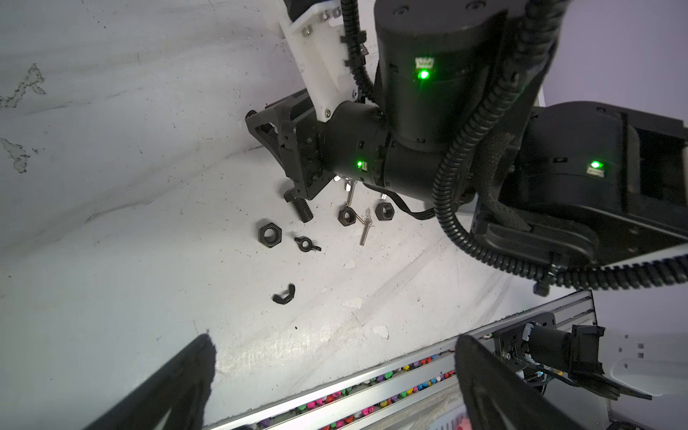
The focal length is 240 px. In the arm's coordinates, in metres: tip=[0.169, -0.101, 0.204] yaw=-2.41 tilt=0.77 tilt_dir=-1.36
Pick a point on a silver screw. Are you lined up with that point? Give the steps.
Silver screw: at (365, 232)
Where the gripper would land, going straight down: (258, 292)
Offset right in the image ≈ 0.137 m
Offset up in the image ≈ 0.067 m
Image right, in the arm's axes = (cos(yaw), sin(yaw)) = (cos(-2.41), sin(-2.41)) = (-0.744, -0.668)
Image up, in the arm's axes = (-sin(yaw), cos(yaw)) = (0.668, -0.744)
Move = offset right × image right + offset up × image up = 0.137 × (-0.744, -0.668) + 0.067 × (0.668, -0.744) = (-0.057, -0.141) m
New position = tip + move = (0.169, -0.101) + (-0.057, -0.141) = (0.112, -0.242) m
Length of the move = √((-0.057)² + (-0.141)²) = 0.152 m
Lined up (within 0.02 m)? 0.152 ≥ 0.02, so no
